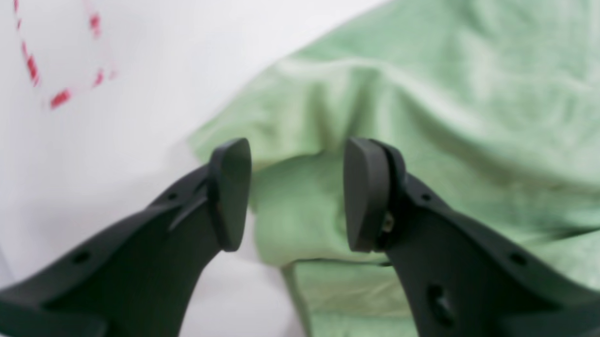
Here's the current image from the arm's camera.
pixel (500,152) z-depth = 14 cm
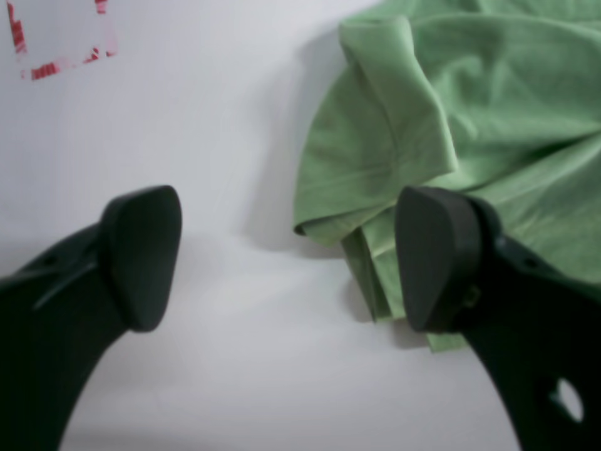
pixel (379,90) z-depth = 17 cm
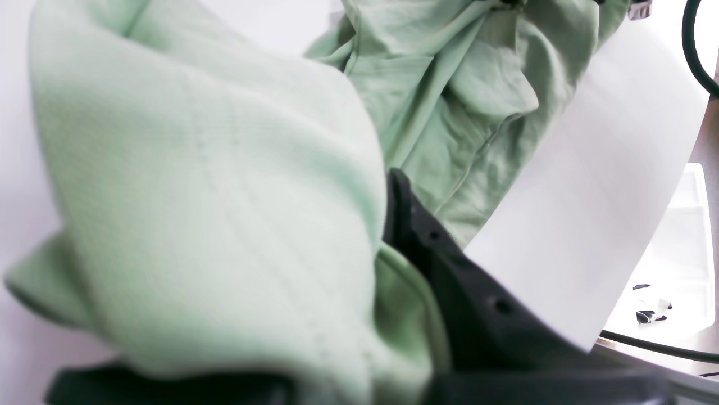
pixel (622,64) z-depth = 27 cm
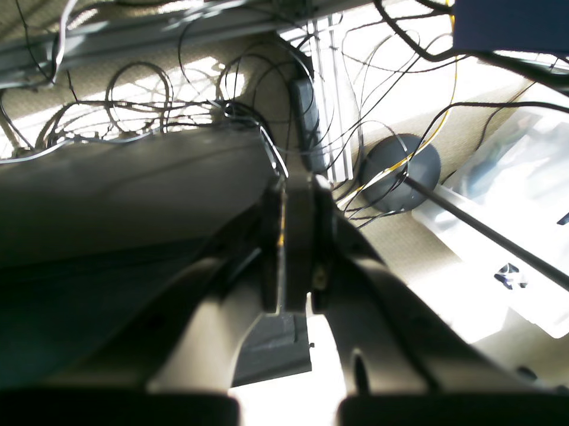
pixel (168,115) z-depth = 69 cm
